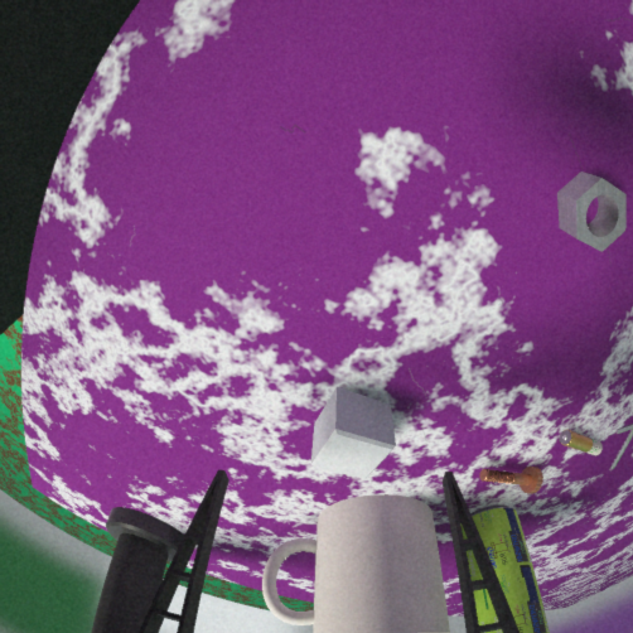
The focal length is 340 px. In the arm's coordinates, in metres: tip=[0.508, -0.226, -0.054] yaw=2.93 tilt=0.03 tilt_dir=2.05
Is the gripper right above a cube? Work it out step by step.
Cube: pixel (352, 434)
Spot straight below the gripper: (333, 441)
Error right in the picture ≈ 0.008 m
Error up in the picture ≈ 0.004 m
Picture right, in the arm's axes = (cos(yaw), sin(yaw)) = (cos(2.93), sin(2.93)) = (-0.978, 0.210)
Picture up, in the arm's axes = (-sin(yaw), cos(yaw)) = (-0.210, -0.978)
Move = error right × picture right + error up × picture up = 0.008 × (-0.978, 0.210) + 0.004 × (-0.210, -0.978) = (-0.009, -0.002) m
Goal = tip + move = (0.508, -0.226) + (-0.009, -0.002) = (0.499, -0.228) m
Distance to move = √((-0.009)² + (-0.002)²) = 0.009 m
Lined up (within 0.02 m)? 0.009 < 0.02, so yes
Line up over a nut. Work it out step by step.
Nut: pixel (605, 214)
Spot straight below the gripper: (333, 441)
Error right in the picture ≈ 0.110 m
Error up in the picture ≈ 0.095 m
Picture right, in the arm's axes = (cos(yaw), sin(yaw)) = (cos(2.93), sin(2.93)) = (-0.978, 0.210)
Picture up, in the arm's axes = (-sin(yaw), cos(yaw)) = (-0.210, -0.978)
Move = error right × picture right + error up × picture up = 0.110 × (-0.978, 0.210) + 0.095 × (-0.210, -0.978) = (-0.128, -0.070) m
Goal = tip + move = (0.508, -0.226) + (-0.128, -0.070) = (0.380, -0.296) m
Distance to move = √((-0.128)² + (-0.070)²) = 0.146 m
Lined up before moving (within 0.02 m)? 0.146 ≥ 0.02, so no
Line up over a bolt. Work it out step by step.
Bolt: pixel (527, 479)
Spot straight below the gripper: (333, 441)
Error right in the picture ≈ 0.124 m
Error up in the picture ≈ -0.075 m
Picture right, in the arm's axes = (cos(yaw), sin(yaw)) = (cos(2.93), sin(2.93)) = (-0.978, 0.210)
Picture up, in the arm's axes = (-sin(yaw), cos(yaw)) = (-0.210, -0.978)
Move = error right × picture right + error up × picture up = 0.124 × (-0.978, 0.210) + (-0.075) × (-0.210, -0.978) = (-0.106, 0.099) m
Goal = tip + move = (0.508, -0.226) + (-0.106, 0.099) = (0.402, -0.127) m
Distance to move = √((-0.106)² + 0.099²) = 0.145 m
Lined up before moving (within 0.02 m)? 0.145 ≥ 0.02, so no
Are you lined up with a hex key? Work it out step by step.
Hex key: pixel (627, 440)
Spot straight below the gripper: (333, 441)
Error right in the picture ≈ 0.221 m
Error up in the picture ≈ -0.063 m
Picture right, in the arm's axes = (cos(yaw), sin(yaw)) = (cos(2.93), sin(2.93)) = (-0.978, 0.210)
Picture up, in the arm's axes = (-sin(yaw), cos(yaw)) = (-0.210, -0.978)
Move = error right × picture right + error up × picture up = 0.221 × (-0.978, 0.210) + (-0.063) × (-0.210, -0.978) = (-0.203, 0.108) m
Goal = tip + move = (0.508, -0.226) + (-0.203, 0.108) = (0.305, -0.118) m
Distance to move = √((-0.203)² + 0.108²) = 0.230 m
Lined up (within 0.02 m)? 0.230 ≥ 0.02, so no
